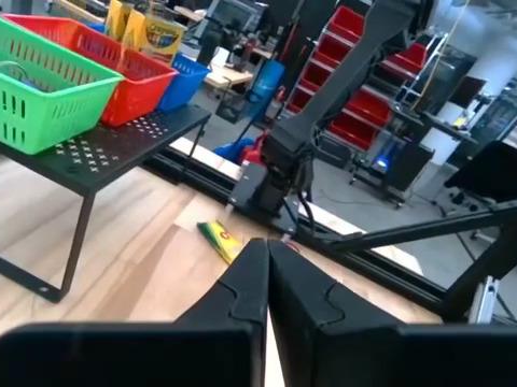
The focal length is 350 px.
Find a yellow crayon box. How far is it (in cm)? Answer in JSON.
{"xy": [152, 37], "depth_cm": 44.1}
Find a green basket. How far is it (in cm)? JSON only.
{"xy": [68, 90], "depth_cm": 24.7}
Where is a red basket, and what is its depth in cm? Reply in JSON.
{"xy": [133, 98], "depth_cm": 34.7}
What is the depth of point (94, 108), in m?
0.301
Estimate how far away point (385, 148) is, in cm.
383.7
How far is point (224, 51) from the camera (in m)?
2.051
